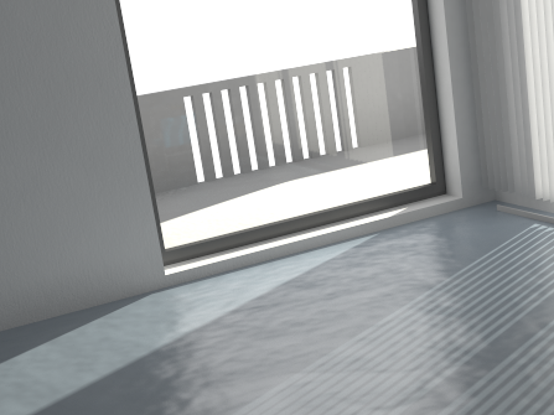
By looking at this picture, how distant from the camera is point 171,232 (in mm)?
9495

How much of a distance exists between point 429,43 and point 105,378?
4.71 metres

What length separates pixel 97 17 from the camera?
8.64 meters

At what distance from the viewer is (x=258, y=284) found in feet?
29.1

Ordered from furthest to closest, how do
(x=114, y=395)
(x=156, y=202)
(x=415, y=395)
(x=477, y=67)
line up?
(x=477, y=67) > (x=156, y=202) > (x=114, y=395) > (x=415, y=395)

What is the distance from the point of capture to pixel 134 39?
9.13 metres

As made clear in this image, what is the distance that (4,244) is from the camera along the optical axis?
28.1ft

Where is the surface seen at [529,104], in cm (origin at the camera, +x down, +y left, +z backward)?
(-89, -219, -944)

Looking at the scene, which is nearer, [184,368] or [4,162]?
[184,368]

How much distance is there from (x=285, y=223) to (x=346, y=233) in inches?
21.6

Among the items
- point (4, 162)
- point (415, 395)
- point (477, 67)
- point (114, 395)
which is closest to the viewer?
point (415, 395)

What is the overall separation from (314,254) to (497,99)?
2205mm

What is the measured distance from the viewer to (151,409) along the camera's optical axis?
6629 mm

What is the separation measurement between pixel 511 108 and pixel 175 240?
10.4 ft

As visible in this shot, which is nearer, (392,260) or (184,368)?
(184,368)

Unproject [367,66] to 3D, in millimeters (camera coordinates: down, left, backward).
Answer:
(-1282, -828, -10080)

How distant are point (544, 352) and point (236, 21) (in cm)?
429

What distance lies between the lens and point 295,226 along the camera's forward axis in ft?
32.5

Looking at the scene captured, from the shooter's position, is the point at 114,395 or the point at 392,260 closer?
the point at 114,395

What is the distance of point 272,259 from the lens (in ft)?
31.3

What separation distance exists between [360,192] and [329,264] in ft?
4.24

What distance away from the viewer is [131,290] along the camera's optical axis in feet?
29.7

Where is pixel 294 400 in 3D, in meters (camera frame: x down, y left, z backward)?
(1.14, -0.10, -6.43)
